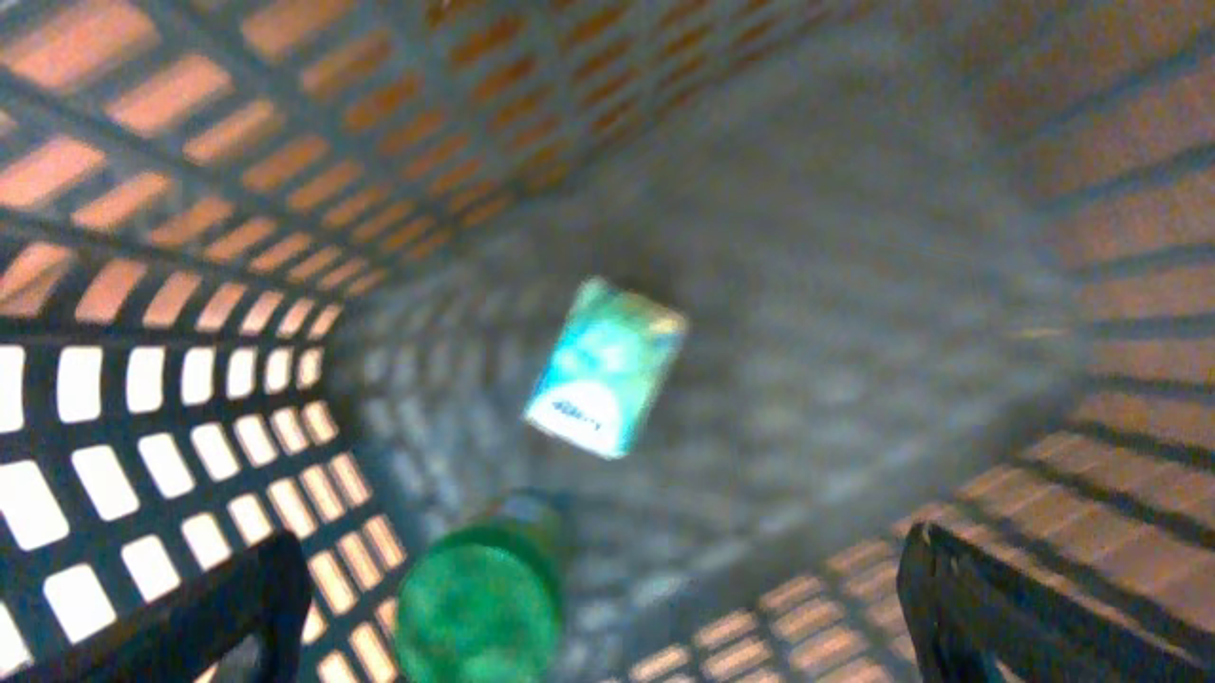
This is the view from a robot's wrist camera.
What's the overall length of the green wipes pack?
Answer: 7.9 centimeters
Check whether the width of the green wipes pack is under 10 centimeters.
Answer: yes
